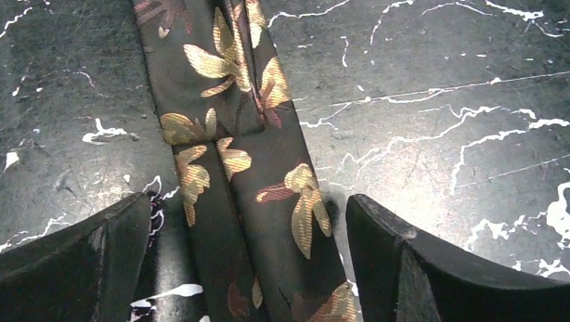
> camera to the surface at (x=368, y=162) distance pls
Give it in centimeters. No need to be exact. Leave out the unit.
17
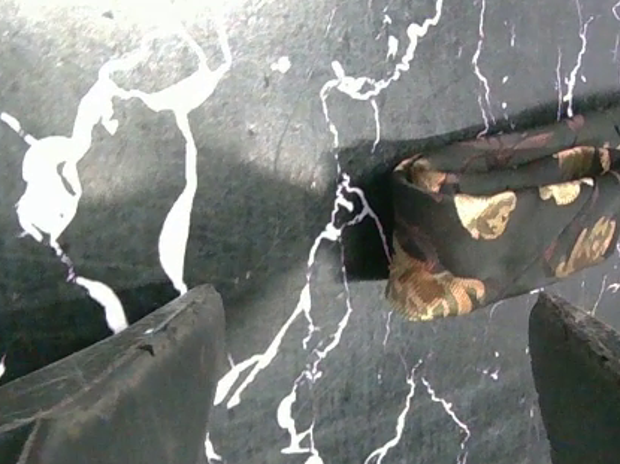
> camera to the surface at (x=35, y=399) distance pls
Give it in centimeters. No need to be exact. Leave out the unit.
9
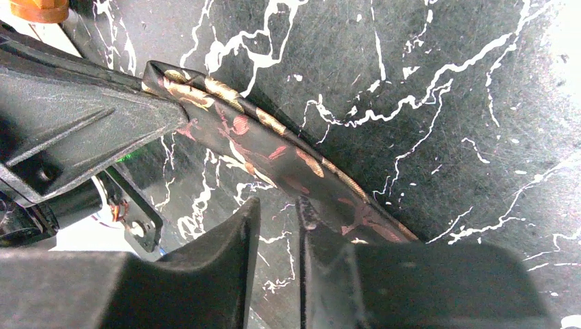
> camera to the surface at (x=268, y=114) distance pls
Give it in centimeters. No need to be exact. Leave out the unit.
16
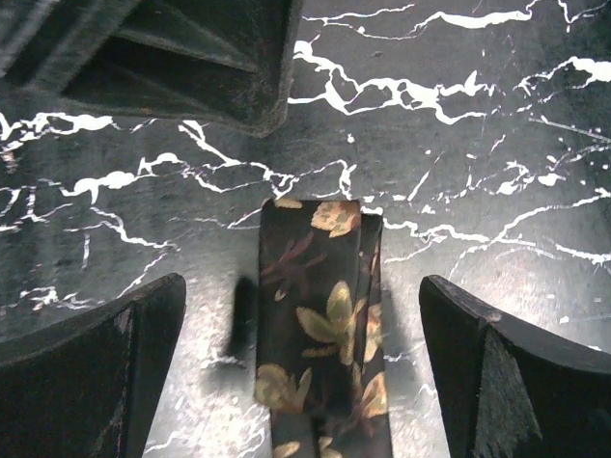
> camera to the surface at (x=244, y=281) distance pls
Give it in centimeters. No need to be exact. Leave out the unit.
20
